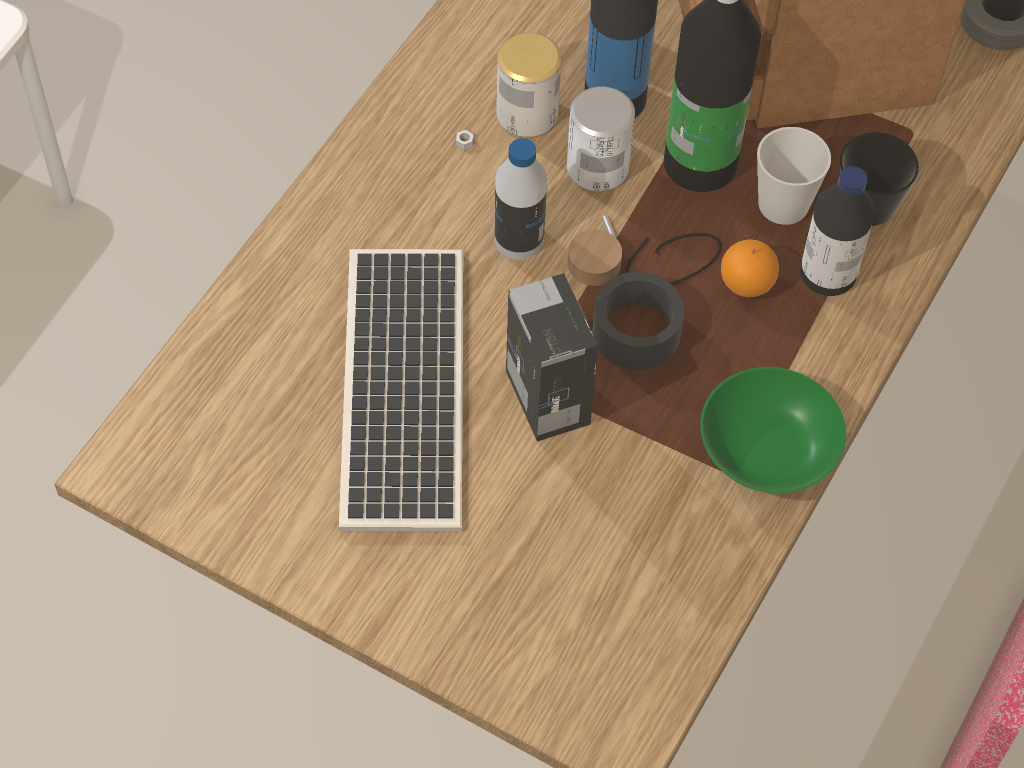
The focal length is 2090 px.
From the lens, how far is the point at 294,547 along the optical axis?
2203 mm

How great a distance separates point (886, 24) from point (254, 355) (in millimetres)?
810

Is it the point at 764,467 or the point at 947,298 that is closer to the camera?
the point at 764,467

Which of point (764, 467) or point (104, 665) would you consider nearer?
point (764, 467)

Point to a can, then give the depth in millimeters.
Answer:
[600, 138], 2364 millimeters

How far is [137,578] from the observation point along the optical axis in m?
3.198

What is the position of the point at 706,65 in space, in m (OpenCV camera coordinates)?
(0.211, -0.346, 2.264)

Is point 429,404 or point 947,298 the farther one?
point 947,298

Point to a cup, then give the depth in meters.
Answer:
(882, 169), 2.441 meters

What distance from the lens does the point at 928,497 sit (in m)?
3.298

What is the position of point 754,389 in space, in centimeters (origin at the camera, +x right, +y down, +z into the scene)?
(26.6, 0.6, 228.9)

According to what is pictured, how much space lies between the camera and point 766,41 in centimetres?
238.5

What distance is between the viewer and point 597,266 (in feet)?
7.764

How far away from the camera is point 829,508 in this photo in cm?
328.4

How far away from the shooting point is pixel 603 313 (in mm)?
2306

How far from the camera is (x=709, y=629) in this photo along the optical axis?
7.097 ft

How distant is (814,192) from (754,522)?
0.406 metres

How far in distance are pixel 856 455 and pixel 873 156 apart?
0.989 metres

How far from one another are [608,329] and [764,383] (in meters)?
0.181
